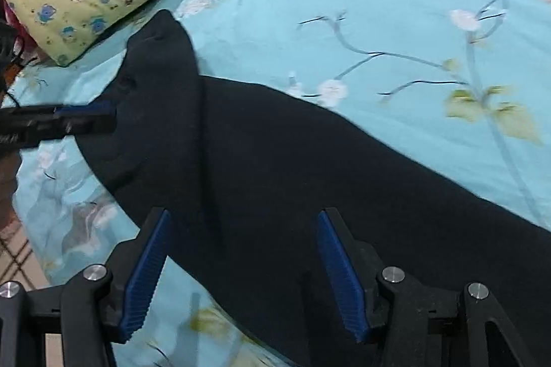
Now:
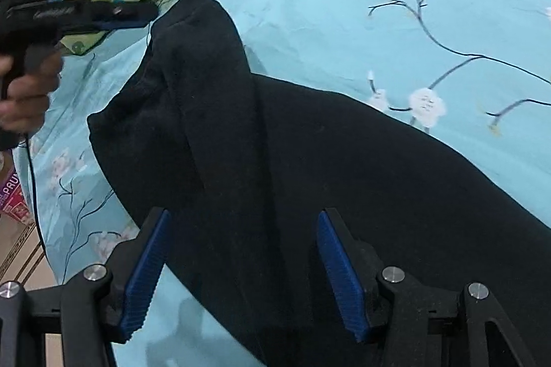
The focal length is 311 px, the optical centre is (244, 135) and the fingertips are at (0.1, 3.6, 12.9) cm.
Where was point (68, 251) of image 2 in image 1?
[50, 225]
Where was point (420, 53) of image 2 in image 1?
[333, 55]
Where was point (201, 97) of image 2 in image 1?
[163, 96]
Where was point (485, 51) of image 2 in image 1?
[388, 49]
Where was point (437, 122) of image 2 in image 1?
[339, 102]
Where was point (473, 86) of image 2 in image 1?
[372, 74]
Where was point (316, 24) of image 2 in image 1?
[255, 38]
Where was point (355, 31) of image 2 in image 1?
[285, 42]
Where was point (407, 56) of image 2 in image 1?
[323, 58]
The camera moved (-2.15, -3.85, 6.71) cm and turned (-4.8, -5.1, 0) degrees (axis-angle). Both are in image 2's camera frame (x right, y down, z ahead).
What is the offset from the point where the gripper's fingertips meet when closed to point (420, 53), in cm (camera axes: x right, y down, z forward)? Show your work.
Same point in image 1: (333, 55)
Lens distortion: too large to triangulate
Depth by eye ≈ 19.7 cm
Right of the camera ≈ 13.0 cm
Down from the camera ≈ -6.1 cm
Offset = (right, down, depth) - fingertips = (13.0, -6.1, 19.7) - (0.1, 3.6, 12.9) = (12.9, -9.7, 6.8) cm
Would the fingertips close on that exact spot? no
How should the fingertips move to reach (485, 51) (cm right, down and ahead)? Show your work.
Same point in image 1: (388, 49)
Lens distortion: too large to triangulate
Depth by eye ≈ 16.6 cm
Right of the camera ≈ 17.3 cm
Down from the camera ≈ -6.0 cm
Offset = (right, down, depth) - fingertips = (17.3, -6.0, 16.6) - (0.1, 3.6, 12.9) = (17.2, -9.6, 3.7) cm
Would the fingertips close on that exact spot? no
